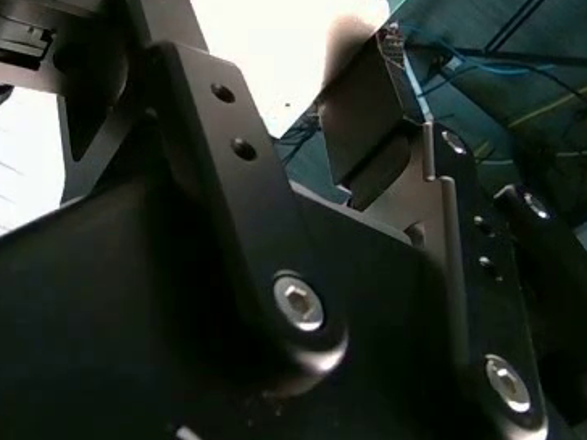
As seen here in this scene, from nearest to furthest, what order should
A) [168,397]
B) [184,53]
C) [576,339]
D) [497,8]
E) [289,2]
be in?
[168,397], [184,53], [576,339], [289,2], [497,8]

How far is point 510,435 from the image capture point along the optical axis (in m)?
0.079

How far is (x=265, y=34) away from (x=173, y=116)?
70 mm

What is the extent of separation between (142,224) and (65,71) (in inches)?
1.89

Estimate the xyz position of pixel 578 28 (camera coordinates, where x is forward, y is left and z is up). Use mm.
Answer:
(1300, -562, 382)

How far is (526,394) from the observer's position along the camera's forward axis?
0.085m

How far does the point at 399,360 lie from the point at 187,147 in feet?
0.127

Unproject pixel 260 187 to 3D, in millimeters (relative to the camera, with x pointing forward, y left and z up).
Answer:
(82, 4, 4)

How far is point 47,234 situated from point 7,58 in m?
0.050

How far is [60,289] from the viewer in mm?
65

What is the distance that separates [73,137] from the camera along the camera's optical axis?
0.114 metres

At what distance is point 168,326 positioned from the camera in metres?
0.069

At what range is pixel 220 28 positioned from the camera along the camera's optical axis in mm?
145

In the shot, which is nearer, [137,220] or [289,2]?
[137,220]

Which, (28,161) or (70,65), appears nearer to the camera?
(70,65)

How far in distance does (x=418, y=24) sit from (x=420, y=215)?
4.076ft

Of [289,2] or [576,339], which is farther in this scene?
[289,2]

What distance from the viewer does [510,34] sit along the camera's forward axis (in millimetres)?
1304

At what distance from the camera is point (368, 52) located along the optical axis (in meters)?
0.162

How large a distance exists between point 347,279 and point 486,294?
0.79 inches

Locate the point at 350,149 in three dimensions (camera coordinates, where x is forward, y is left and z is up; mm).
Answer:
(158, -14, 17)

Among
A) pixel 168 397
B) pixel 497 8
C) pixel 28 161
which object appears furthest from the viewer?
pixel 497 8

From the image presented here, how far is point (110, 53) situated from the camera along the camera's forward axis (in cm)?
10.8
